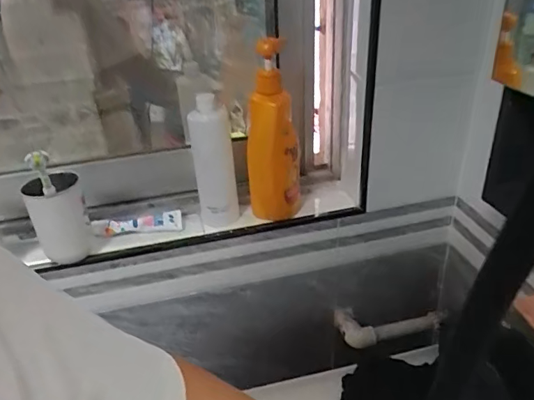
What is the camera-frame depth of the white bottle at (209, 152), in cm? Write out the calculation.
Edge pixels: (204, 93), (222, 227)
Real size across the view ≈ 21.7 cm
Apparent size = sqrt((222 - 204)^2 + (227 - 93)^2) = 135 px
Focal length ≈ 480 px
Depth = focal length * real size / apparent size = 480 * 21.7 / 135 = 77.2 cm
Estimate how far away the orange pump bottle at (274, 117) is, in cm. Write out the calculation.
Edge pixels: (270, 36), (275, 220)
Real size across the view ≈ 30.6 cm
Apparent size = sqrt((275 - 270)^2 + (220 - 36)^2) = 184 px
Depth = focal length * real size / apparent size = 480 * 30.6 / 184 = 79.8 cm
